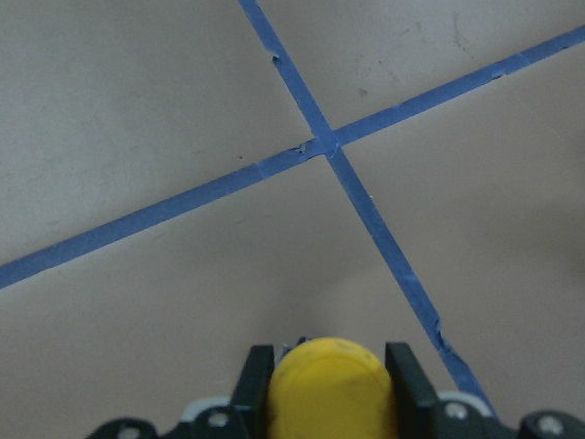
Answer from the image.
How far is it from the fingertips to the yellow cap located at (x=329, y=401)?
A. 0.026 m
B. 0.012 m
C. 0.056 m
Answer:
A
